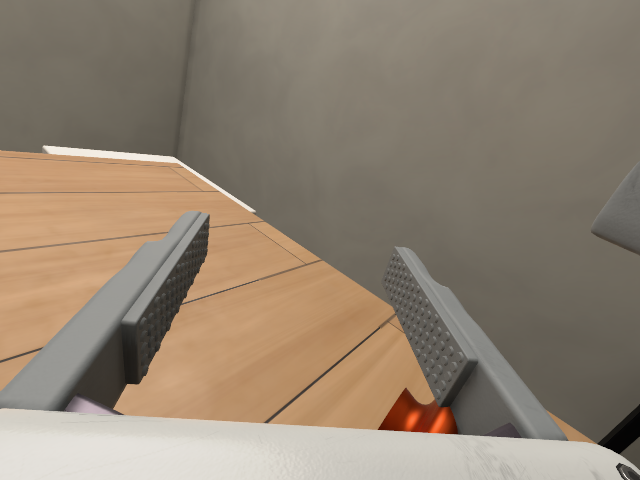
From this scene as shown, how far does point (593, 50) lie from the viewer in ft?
2.694

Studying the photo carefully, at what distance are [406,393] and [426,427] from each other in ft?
0.059

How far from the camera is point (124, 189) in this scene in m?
0.542

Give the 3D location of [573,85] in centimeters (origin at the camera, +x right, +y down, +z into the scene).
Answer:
(73.4, -44.7, 85.5)

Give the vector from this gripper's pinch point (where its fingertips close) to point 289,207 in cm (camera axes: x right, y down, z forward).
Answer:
(-15.5, -17.9, 144.1)

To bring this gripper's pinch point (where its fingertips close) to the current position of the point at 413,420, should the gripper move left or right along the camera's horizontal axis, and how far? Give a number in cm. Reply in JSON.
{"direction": "right", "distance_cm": 4.1}

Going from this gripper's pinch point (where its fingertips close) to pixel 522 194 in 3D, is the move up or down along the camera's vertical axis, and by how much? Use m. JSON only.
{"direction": "up", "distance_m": 0.152}

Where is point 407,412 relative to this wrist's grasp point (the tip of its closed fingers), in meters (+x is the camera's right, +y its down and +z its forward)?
(0.039, 0.057, -0.042)

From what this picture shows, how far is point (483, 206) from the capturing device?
1035mm

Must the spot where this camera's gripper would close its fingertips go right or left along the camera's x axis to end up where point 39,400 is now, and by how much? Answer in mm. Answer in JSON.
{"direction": "left", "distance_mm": 38}

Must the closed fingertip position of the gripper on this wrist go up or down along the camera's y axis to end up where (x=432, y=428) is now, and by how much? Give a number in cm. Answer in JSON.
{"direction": "down", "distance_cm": 5.3}

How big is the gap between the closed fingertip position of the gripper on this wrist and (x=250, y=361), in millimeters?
191

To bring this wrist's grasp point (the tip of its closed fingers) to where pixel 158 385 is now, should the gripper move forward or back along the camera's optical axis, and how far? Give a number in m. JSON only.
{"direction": "forward", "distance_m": 0.093}

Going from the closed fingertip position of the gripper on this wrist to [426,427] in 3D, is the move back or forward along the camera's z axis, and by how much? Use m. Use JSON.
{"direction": "back", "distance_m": 0.055}

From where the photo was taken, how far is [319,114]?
4.567ft

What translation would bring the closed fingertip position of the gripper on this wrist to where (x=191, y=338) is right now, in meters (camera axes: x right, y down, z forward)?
(-0.118, 0.093, 0.144)

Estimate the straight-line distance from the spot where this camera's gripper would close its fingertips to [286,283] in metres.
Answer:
0.292

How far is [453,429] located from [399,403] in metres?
0.020

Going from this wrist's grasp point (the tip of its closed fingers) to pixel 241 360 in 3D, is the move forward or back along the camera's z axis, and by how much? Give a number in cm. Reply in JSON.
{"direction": "forward", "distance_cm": 13.9}
